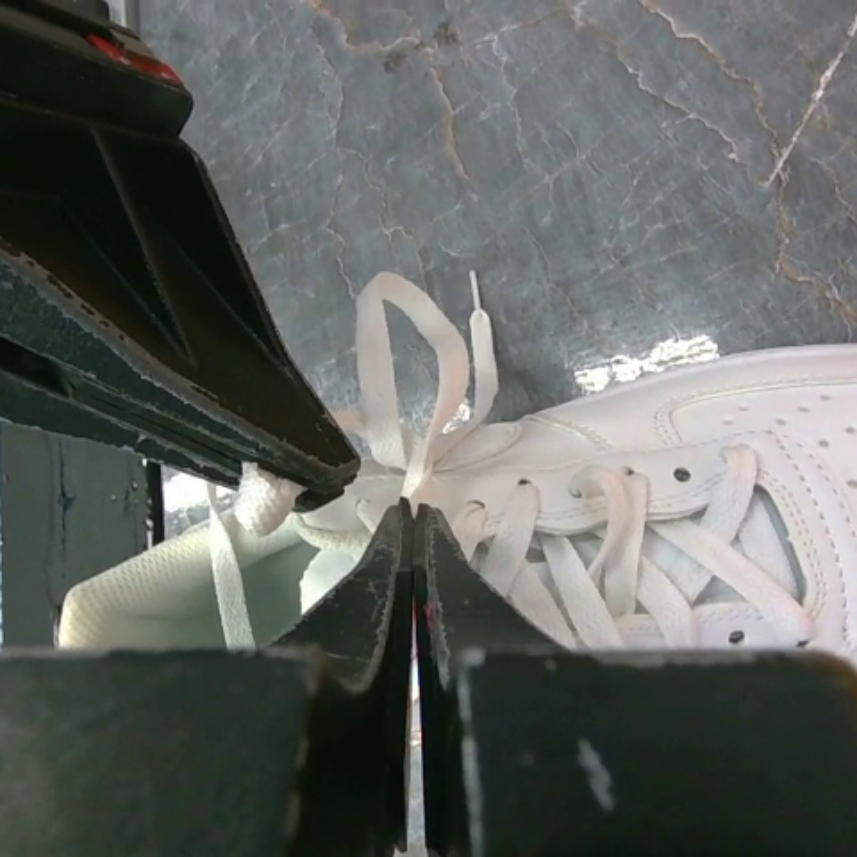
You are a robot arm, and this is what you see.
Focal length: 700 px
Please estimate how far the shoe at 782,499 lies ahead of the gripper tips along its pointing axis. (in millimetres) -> The shoe at 782,499: 12 mm.
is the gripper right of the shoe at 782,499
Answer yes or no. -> no
